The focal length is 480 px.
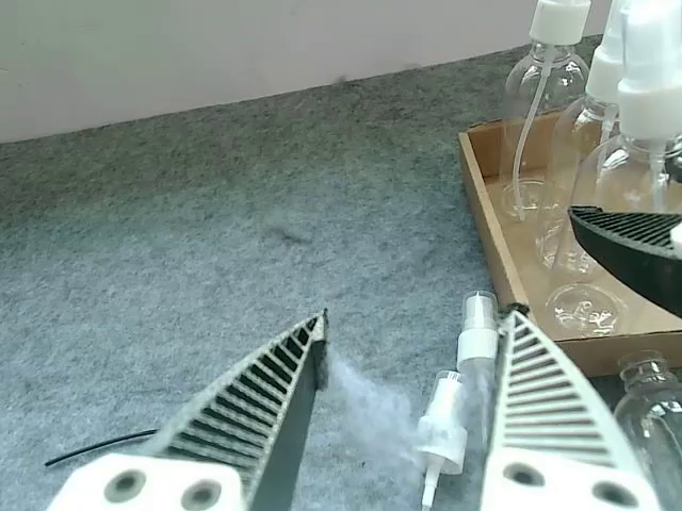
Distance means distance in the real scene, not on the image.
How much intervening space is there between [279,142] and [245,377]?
0.323 metres

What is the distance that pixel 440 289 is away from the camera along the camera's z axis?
27.7 centimetres

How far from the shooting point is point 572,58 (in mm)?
232

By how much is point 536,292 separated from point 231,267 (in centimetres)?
18.8

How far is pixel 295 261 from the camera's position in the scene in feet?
1.023

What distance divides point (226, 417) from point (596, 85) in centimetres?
18.6

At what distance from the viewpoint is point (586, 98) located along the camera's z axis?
0.201 meters

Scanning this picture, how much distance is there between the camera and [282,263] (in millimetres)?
314

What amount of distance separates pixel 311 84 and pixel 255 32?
0.214 ft

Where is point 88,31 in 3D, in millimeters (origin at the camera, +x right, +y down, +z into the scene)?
(-214, -191, 411)

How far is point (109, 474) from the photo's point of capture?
7.4 centimetres

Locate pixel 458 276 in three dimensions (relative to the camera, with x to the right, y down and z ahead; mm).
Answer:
(69, 12, 280)

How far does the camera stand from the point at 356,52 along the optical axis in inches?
16.68

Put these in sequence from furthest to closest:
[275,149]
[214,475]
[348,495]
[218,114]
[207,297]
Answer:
[218,114]
[275,149]
[207,297]
[348,495]
[214,475]

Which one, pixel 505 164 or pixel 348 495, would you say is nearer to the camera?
pixel 348 495

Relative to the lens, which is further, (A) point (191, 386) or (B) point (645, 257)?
(A) point (191, 386)

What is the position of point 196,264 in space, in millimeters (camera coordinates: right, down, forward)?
(-98, 6, 329)

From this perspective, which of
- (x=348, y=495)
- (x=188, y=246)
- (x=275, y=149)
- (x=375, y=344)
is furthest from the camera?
(x=275, y=149)

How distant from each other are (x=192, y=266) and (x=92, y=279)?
0.246 ft

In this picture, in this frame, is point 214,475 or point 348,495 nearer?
point 214,475

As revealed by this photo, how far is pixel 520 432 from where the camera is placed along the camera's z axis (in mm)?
80

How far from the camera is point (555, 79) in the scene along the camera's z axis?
23.5 centimetres

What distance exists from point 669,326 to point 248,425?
22.8 cm
